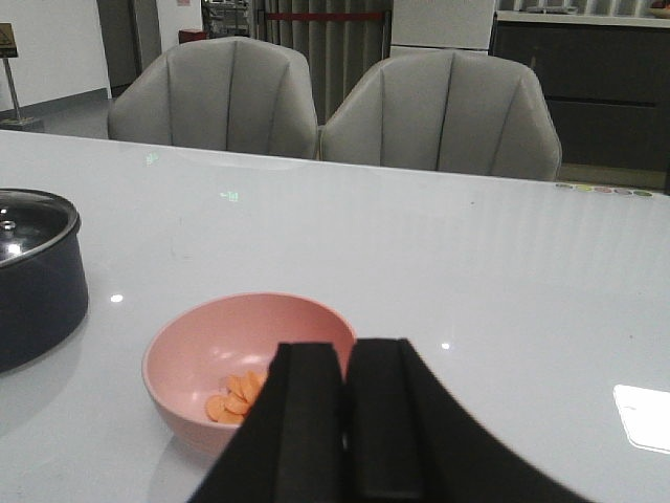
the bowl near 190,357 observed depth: 14.9 in
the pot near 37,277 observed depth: 14.9 in
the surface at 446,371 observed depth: 15.9 in
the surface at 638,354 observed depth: 17.0 in
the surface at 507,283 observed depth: 21.0 in
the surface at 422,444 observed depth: 3.2 in
